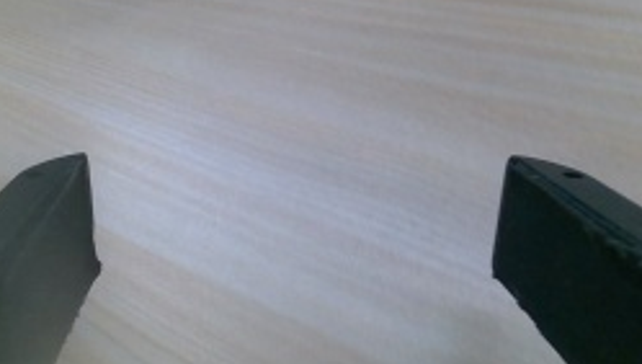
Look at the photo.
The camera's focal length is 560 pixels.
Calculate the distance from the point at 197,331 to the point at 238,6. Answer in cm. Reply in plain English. Just about 11.5 cm.
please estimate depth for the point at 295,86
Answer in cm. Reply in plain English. Somewhere near 18.3 cm.
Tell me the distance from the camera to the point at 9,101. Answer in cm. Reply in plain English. I'd estimate 20.2 cm.
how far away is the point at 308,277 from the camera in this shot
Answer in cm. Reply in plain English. Its depth is about 15.9 cm.
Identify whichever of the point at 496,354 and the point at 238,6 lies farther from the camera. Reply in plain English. the point at 238,6
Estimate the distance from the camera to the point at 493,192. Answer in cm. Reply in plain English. 16.0 cm, roughly.
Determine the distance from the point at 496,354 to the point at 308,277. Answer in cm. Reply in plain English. Around 5.0 cm, point to point.
